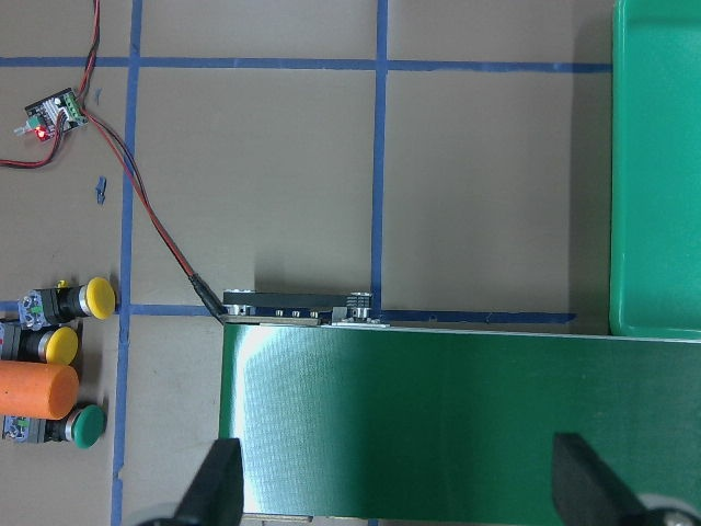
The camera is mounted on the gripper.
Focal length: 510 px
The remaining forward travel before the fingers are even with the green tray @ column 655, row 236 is 33 cm.
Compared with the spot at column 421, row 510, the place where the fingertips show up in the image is higher.
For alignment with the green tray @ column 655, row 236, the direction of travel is right.
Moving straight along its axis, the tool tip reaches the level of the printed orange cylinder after 25 cm.
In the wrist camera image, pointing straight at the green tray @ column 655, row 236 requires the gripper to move up.
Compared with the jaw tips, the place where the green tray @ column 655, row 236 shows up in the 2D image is higher.
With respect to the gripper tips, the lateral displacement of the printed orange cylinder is 28 cm to the left.
